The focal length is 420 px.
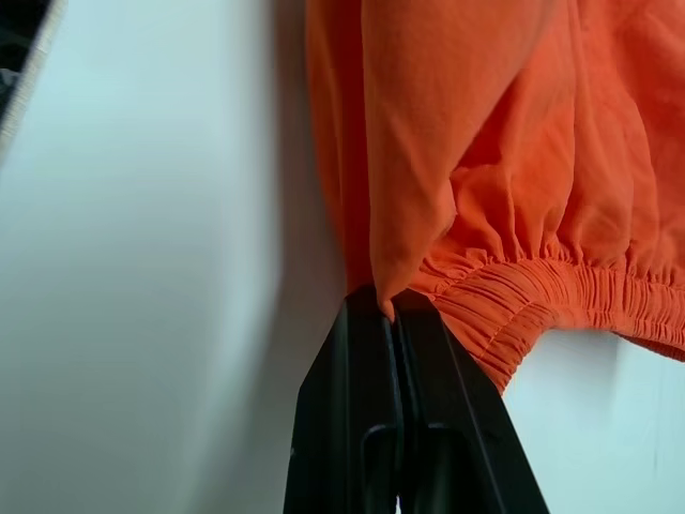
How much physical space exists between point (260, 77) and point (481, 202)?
61 mm

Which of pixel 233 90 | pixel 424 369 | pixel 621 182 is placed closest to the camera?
pixel 424 369

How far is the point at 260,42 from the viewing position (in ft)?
0.31

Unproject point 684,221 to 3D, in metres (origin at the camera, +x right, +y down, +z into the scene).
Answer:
(0.125, -0.013, 0.150)

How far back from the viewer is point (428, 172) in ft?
0.24

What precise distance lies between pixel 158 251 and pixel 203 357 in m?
0.02

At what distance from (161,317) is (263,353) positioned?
23 mm

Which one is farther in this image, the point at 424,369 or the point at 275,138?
the point at 275,138

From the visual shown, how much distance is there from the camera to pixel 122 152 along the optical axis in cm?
7.9

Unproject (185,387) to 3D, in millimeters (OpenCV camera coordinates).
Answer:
(-30, 26, 83)

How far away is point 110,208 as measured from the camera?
0.08 meters

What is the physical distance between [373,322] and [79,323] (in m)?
0.05

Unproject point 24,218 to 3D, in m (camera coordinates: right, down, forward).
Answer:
(-0.052, -0.006, 0.069)

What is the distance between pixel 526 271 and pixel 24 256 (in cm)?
11.1

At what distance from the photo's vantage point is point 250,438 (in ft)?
0.29

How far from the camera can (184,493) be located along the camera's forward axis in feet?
0.27

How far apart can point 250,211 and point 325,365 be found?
0.134ft

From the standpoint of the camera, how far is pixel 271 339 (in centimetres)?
9.4

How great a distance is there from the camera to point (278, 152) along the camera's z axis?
96 mm

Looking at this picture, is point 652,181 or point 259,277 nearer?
point 259,277

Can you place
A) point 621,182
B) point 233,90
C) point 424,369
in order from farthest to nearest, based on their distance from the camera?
1. point 621,182
2. point 233,90
3. point 424,369

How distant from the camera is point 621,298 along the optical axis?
0.14 metres
